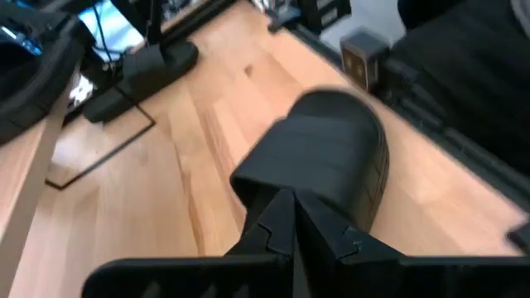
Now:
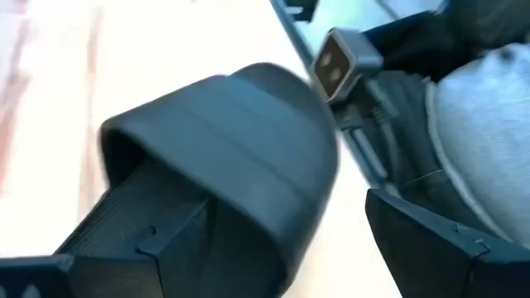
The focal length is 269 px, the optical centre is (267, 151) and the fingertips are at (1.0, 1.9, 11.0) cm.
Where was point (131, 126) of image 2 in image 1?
[242, 173]
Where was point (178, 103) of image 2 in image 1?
[261, 152]
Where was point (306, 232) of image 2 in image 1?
[361, 194]
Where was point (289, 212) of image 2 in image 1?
[342, 186]
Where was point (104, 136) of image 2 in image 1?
[232, 182]
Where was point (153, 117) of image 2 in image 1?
[251, 165]
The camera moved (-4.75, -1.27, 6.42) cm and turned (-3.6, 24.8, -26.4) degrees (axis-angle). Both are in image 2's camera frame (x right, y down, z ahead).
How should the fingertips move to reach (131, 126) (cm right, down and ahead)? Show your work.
Same point in image 1: (242, 173)
Lens distortion: small, but the point shifts too little to triangulate reliably
Depth by eye ≈ 10.1 cm
Right of the camera = (x - centre x) × depth / focal length = (131 - 267) × 10.1 / 269 = -5.1 cm
Down from the camera = (y - centre y) × depth / focal length = (126 - 151) × 10.1 / 269 = -0.9 cm
From the fingertips = (right, down, depth) - fingertips = (-5.1, -0.9, 10.1) - (1.0, 1.9, 11.0) = (-6.1, -2.8, -0.9) cm
Is that point where the fingertips would close? no
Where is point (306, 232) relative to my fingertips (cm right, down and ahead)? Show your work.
Same point in image 1: (361, 194)
Lens distortion: small
With the camera's turn undone = (361, 194) rotated by (3.6, -24.8, 26.4) degrees = (221, 185)
Parallax in x = 221 - 306 = -85 px
Pixels from centre = 221 - 267 = -46 px
Depth = (focal length × move right - pixels from centre × move ahead) / parallax = (269 × (-4.75) - (-46) × 6.42) / (-85) = (-1277.75 - (-295.32)) / (-85) = -982.43 / (-85) = 11.6 cm
Right of the camera = (x - centre x) × depth / focal length = (306 - 267) × 11.6 / 269 = 1.7 cm
Down from the camera = (y - centre y) × depth / focal length = (232 - 151) × 11.6 / 269 = 3.5 cm
From the fingertips = (right, down, depth) - fingertips = (1.7, 3.5, 11.6) - (1.0, 1.9, 11.0) = (0.7, 1.6, 0.6) cm
Is that point where the fingertips would close? maybe
